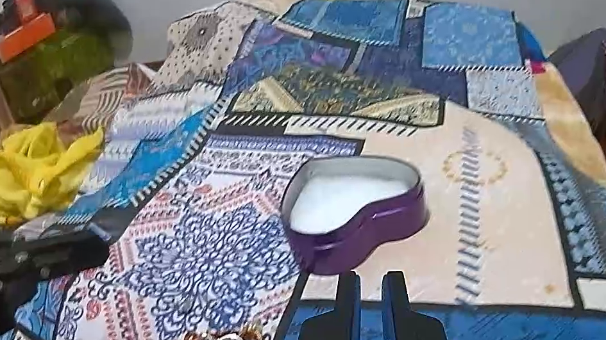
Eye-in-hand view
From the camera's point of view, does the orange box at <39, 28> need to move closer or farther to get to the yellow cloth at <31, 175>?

closer

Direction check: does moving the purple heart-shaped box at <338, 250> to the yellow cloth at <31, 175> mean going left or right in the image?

left

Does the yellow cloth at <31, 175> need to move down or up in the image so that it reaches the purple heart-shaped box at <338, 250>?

down

